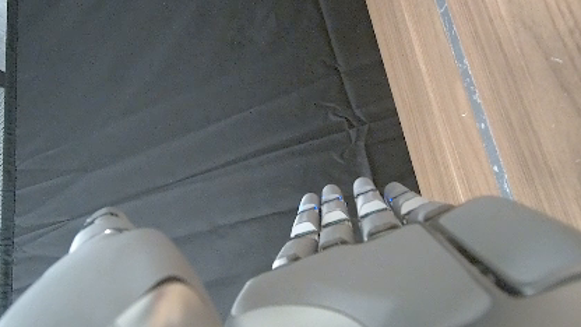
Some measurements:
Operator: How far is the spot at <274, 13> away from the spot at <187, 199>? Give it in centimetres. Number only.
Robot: 39.5
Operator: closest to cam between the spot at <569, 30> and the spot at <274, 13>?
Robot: spot at <569, 30>
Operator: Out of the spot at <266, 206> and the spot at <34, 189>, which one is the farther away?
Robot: spot at <34, 189>
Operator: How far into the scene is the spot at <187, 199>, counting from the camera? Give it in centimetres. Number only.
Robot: 60.6
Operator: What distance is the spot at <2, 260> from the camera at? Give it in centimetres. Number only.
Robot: 65.3
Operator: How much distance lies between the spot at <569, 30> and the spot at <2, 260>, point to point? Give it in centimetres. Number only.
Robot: 94.0
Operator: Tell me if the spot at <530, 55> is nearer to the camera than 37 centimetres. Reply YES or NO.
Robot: YES
